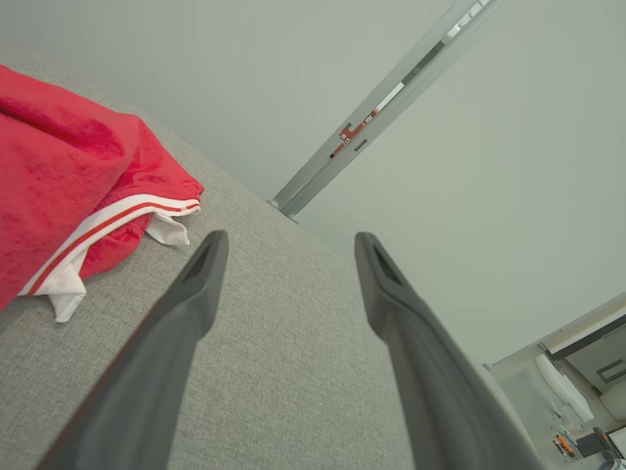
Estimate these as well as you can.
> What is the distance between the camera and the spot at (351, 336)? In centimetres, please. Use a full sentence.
The range from the camera to the spot at (351, 336) is 38.3 centimetres.
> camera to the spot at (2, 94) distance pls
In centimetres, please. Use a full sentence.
The spot at (2, 94) appears at a camera distance of 13.7 centimetres.
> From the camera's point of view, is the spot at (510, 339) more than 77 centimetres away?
yes
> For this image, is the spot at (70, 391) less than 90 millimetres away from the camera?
no
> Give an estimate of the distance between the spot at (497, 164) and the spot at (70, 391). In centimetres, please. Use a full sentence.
The segment joining the spot at (497, 164) and the spot at (70, 391) has a length of 89.1 centimetres.
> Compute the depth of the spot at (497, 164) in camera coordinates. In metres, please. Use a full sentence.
Relative to the camera, the spot at (497, 164) sits at a depth of 0.796 metres.
